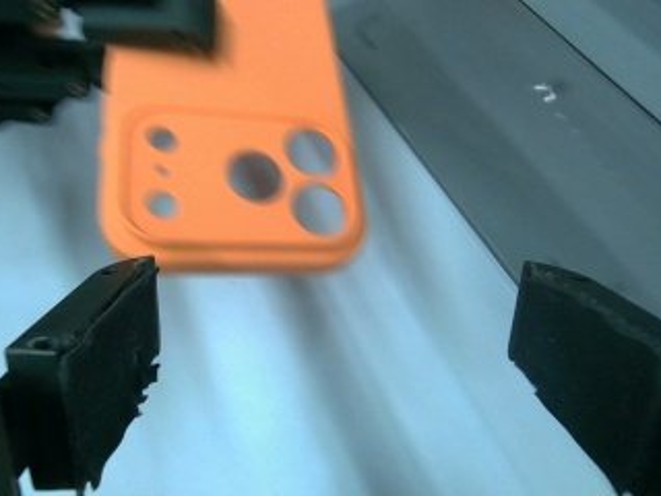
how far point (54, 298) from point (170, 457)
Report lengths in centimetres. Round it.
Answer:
9 cm
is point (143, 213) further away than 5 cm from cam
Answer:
Yes
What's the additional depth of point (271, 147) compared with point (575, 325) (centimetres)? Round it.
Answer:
6 cm
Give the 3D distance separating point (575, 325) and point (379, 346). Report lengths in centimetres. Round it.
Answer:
12 cm
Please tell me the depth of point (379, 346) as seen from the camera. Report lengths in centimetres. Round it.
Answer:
18 cm
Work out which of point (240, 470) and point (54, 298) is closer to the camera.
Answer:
Point (240, 470)
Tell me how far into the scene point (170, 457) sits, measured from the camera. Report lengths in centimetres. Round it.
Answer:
17 cm
